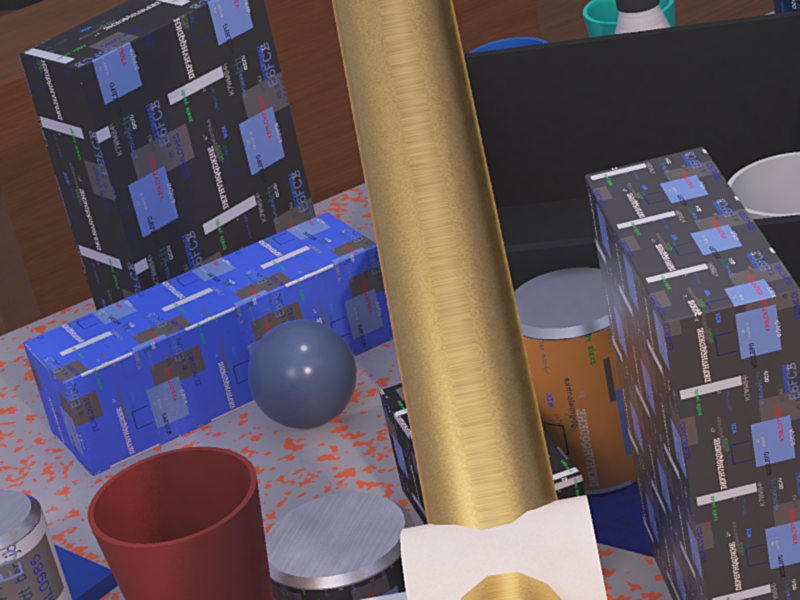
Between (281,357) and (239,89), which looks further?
(239,89)

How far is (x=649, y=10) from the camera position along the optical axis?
4.784ft

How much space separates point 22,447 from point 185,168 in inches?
8.28

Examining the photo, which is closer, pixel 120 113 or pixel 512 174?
pixel 120 113

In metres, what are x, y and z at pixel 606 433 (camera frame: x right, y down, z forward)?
(0.113, 0.073, 1.161)

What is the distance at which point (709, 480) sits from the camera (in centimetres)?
93.6

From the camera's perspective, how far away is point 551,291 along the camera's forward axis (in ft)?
3.84

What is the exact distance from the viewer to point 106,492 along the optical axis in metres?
1.08

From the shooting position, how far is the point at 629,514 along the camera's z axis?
116.4 centimetres

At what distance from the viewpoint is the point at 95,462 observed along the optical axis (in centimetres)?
130.7

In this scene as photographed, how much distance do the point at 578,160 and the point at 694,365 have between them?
0.59 m

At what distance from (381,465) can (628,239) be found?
0.34 metres

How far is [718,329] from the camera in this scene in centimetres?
90.2

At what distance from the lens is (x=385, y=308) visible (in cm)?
137.5

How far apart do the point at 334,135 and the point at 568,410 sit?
5.353ft

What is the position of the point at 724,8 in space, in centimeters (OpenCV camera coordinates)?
(58.1, -52.2, 381.3)

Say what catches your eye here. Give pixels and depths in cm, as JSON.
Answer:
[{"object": "box", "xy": [201, 340], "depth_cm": 131.5}]

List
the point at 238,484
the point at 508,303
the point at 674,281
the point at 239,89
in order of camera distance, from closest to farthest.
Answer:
the point at 508,303 → the point at 674,281 → the point at 238,484 → the point at 239,89
